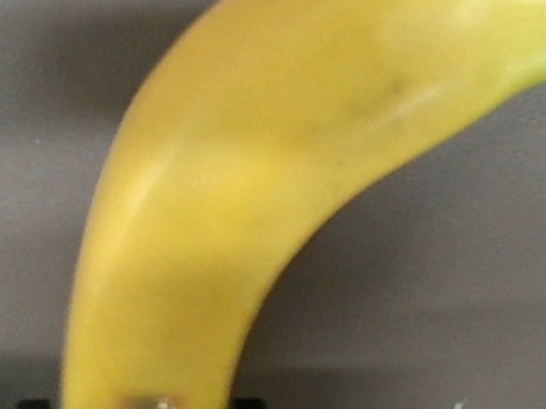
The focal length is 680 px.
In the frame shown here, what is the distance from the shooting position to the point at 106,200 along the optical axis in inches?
4.31

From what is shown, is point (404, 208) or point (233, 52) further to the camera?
point (404, 208)

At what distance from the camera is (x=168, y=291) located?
0.108 meters

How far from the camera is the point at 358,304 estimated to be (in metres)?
0.158

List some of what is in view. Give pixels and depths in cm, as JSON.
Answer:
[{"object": "banana", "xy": [215, 191], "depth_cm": 10.4}]

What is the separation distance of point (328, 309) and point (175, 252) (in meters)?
0.061

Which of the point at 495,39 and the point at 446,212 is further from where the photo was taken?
the point at 446,212

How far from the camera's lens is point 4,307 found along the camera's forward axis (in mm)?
149

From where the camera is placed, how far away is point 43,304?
150mm

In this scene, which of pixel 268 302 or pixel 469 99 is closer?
pixel 469 99

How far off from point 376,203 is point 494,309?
3.8 cm

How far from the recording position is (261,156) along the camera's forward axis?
10.3 cm

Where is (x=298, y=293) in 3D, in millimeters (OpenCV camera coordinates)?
(5, 20, 156)

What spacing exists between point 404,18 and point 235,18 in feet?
0.085

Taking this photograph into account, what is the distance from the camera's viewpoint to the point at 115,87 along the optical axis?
135 mm

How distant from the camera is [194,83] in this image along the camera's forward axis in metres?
0.104

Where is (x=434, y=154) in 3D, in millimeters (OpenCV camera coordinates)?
(33, -11, 147)

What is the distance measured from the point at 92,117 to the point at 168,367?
0.054 m
